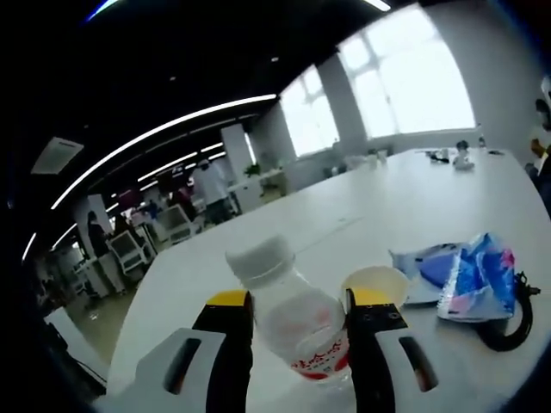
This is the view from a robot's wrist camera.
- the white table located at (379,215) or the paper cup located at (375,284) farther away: The white table
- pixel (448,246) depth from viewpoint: 0.23 m
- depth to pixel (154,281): 0.46 m
